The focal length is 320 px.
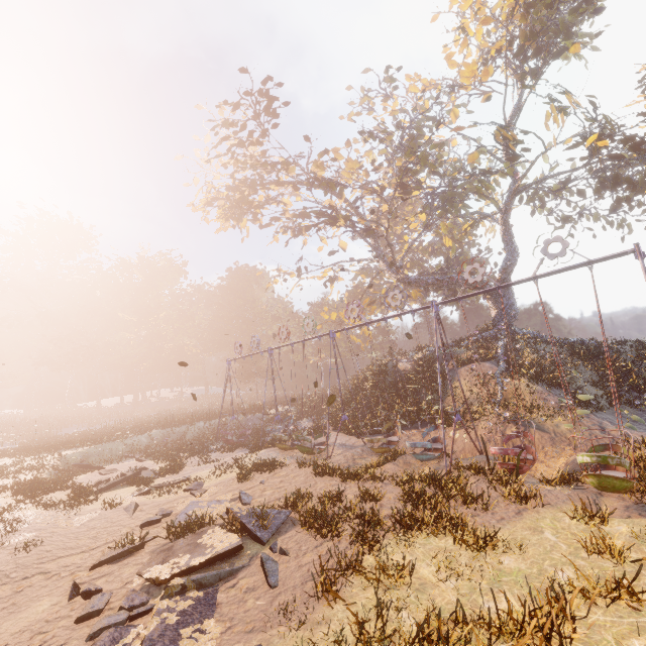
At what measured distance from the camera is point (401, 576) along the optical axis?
19.3ft

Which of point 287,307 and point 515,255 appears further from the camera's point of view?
point 287,307

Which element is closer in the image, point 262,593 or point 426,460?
point 262,593

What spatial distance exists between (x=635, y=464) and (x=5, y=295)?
3242 inches

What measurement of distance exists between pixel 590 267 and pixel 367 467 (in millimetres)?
10257

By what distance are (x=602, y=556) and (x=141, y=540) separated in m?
10.9

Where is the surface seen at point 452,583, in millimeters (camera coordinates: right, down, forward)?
(2216, 4459, 5520)

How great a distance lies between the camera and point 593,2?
79.1ft

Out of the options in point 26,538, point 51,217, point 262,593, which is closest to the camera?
point 262,593

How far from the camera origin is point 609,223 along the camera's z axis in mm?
29953

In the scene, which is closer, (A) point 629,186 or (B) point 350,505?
(B) point 350,505

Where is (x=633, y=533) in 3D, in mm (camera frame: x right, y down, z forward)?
(6182, 4192, 6434)

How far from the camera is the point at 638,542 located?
20.2ft

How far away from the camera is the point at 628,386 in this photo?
16.6m

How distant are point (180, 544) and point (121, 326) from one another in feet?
216

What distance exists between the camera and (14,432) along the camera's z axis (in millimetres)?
42094

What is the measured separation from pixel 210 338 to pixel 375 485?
55811 mm

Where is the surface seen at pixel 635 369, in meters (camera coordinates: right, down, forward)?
(16.37, 2.46, 16.92)

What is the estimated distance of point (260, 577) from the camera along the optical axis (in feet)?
22.0

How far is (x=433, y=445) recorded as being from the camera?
14125mm

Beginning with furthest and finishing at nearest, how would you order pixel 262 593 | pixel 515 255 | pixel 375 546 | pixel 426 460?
pixel 515 255
pixel 426 460
pixel 375 546
pixel 262 593

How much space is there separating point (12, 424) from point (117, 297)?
2880 centimetres

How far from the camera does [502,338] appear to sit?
2341 cm
